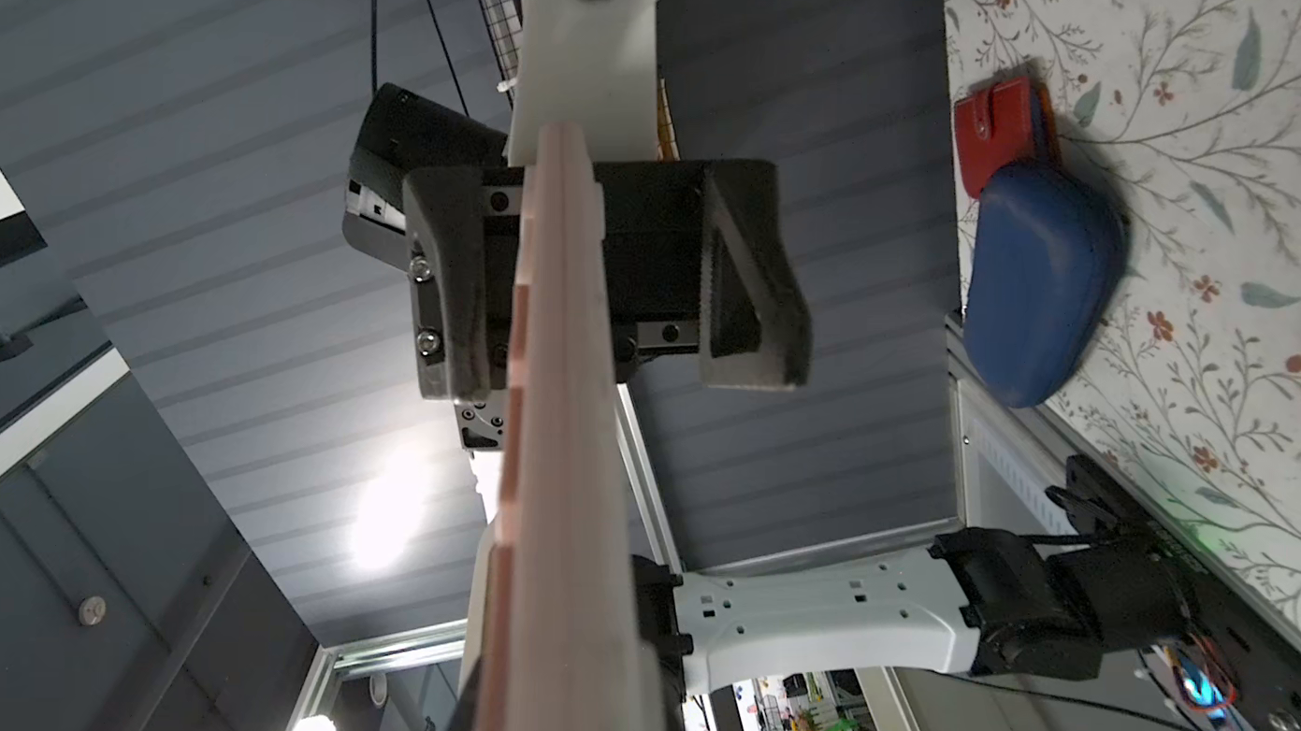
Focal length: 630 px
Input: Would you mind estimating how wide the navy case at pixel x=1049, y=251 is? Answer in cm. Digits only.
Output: 9.4
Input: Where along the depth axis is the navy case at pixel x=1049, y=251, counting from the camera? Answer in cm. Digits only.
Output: 40.4
